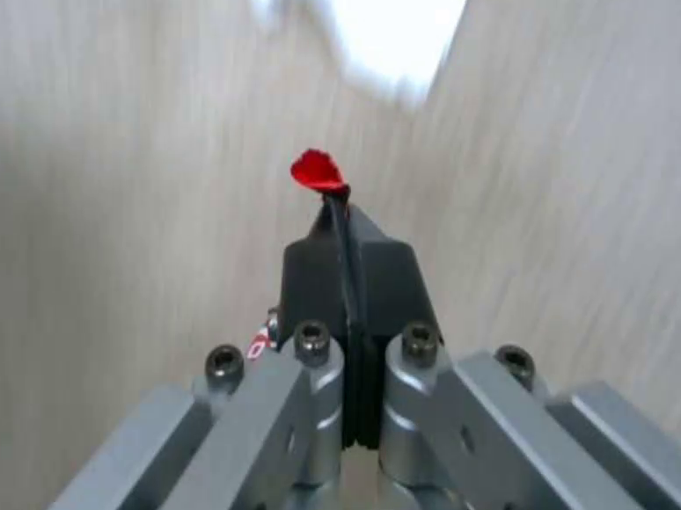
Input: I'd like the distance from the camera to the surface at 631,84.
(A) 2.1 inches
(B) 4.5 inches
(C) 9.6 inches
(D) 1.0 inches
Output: C
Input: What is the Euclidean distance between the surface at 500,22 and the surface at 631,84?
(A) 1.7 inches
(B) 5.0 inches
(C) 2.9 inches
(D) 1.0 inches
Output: C
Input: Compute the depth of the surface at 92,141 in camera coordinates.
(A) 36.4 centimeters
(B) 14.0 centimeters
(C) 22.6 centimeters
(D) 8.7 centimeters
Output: C
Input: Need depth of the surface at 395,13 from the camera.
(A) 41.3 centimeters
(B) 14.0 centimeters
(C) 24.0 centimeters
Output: C
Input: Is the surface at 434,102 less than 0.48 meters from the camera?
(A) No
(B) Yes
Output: B
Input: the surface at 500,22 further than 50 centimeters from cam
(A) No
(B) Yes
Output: A
